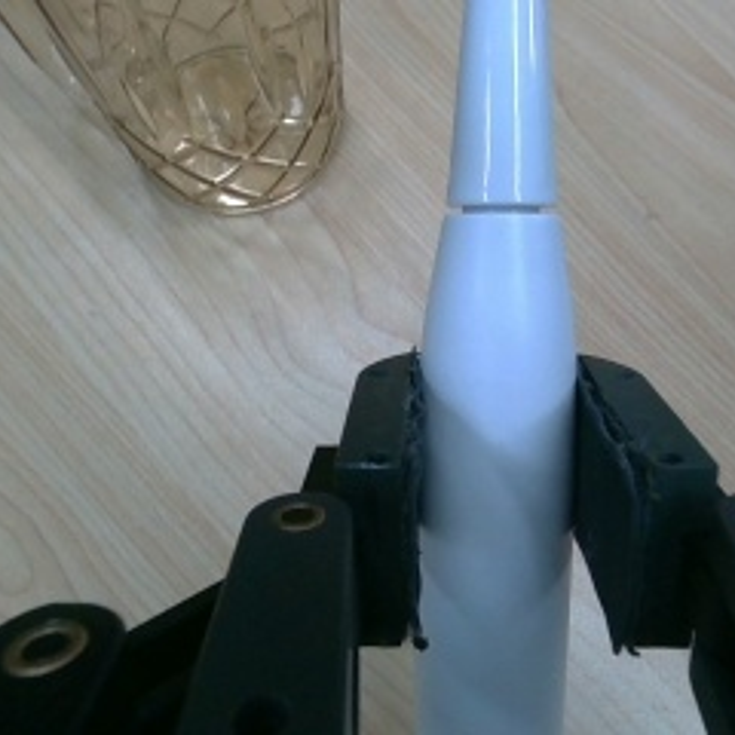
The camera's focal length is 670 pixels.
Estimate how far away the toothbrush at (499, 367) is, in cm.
9.4
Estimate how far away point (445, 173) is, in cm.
22.5
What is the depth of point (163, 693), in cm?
6.2
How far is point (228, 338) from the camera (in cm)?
20.2
